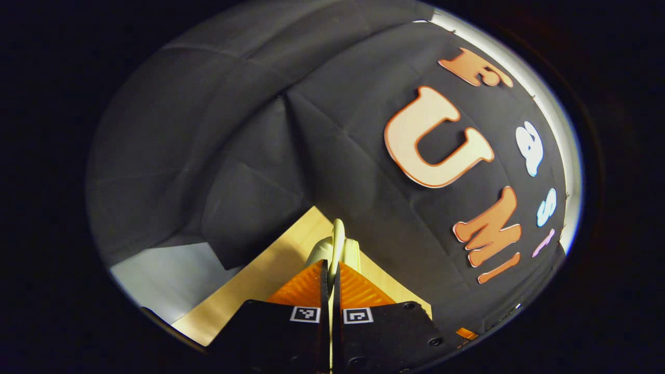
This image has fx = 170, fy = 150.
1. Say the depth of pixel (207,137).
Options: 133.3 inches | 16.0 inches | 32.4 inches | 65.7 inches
16.0 inches
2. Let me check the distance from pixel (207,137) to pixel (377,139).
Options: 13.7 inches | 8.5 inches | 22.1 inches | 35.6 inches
22.1 inches
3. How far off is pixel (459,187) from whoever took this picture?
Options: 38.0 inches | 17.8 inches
17.8 inches
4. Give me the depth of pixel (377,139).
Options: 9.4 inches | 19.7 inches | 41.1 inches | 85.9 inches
19.7 inches
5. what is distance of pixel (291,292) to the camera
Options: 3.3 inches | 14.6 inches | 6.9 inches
3.3 inches
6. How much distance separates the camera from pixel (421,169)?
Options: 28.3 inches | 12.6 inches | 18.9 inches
18.9 inches
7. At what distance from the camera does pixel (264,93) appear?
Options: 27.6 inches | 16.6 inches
16.6 inches
